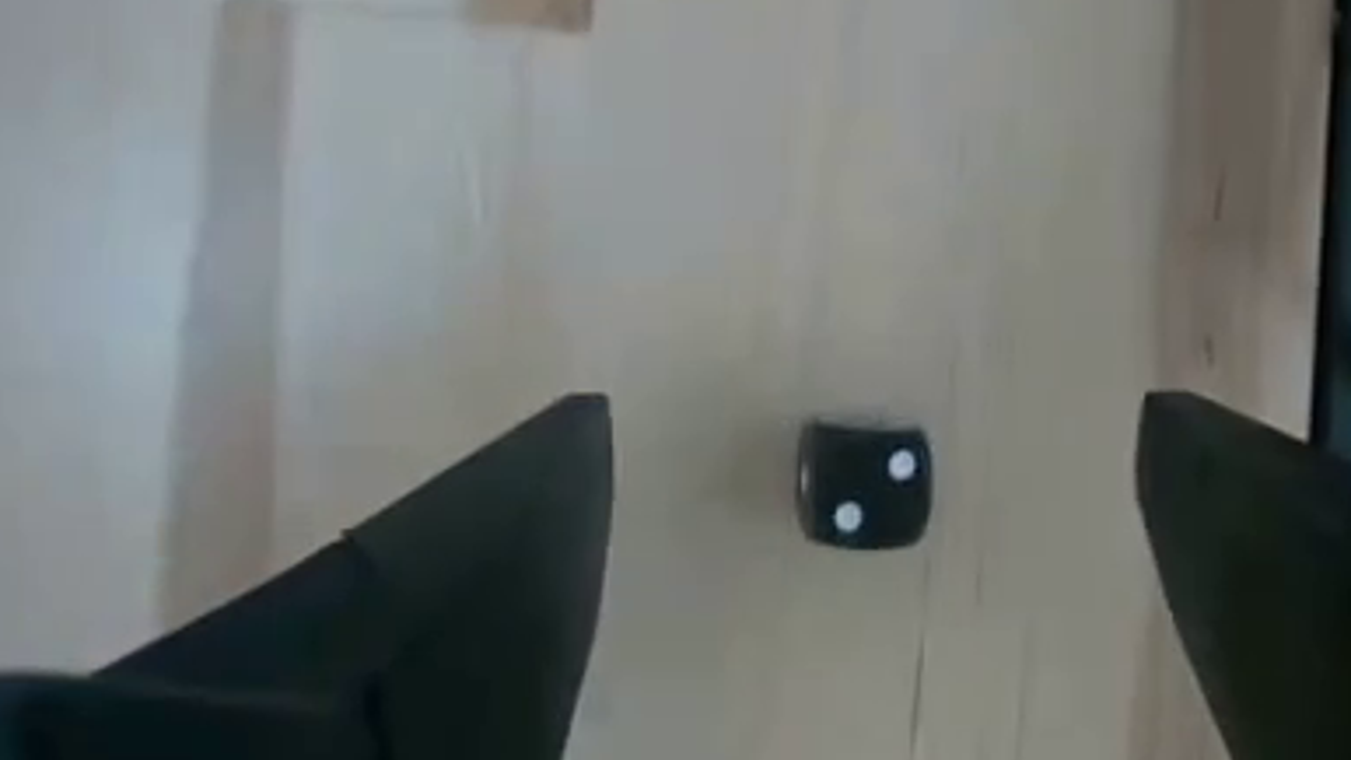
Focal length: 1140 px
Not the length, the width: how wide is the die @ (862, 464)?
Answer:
15 millimetres
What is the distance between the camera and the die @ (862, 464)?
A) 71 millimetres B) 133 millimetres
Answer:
B
